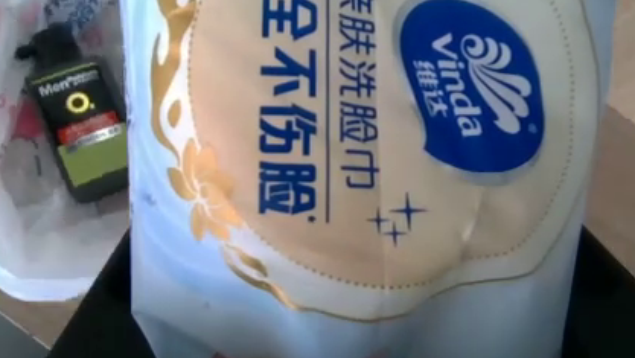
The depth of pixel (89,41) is 0.39 m.
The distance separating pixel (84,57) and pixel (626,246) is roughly 0.52 m.
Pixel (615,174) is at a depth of 0.49 m.
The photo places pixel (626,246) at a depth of 0.49 m.
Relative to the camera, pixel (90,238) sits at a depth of 0.34 m.
